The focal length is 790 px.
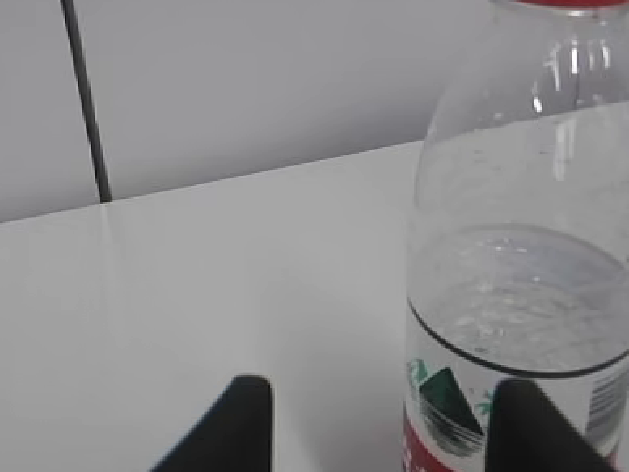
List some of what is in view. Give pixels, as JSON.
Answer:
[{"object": "water", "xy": [529, 298]}]

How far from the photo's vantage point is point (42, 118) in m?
0.496

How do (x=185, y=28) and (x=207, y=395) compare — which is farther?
(x=185, y=28)

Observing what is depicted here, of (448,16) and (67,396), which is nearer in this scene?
(67,396)

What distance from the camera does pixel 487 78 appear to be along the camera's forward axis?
0.173 meters

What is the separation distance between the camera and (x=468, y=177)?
178 mm

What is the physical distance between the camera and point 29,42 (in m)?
0.471

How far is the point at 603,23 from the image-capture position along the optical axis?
0.520ft

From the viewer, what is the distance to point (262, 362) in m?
0.374

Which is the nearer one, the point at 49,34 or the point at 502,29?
the point at 502,29

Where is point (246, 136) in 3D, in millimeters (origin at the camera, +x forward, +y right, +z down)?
(553, -47, -69)

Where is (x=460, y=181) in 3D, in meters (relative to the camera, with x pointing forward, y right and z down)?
(0.180, 0.033, -0.012)

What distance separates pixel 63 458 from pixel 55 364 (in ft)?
0.201

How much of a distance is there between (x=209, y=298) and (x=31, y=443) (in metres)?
0.114

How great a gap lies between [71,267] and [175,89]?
13.7 centimetres

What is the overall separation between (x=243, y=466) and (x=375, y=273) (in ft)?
1.110

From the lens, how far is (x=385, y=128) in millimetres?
592

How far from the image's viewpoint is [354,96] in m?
0.568
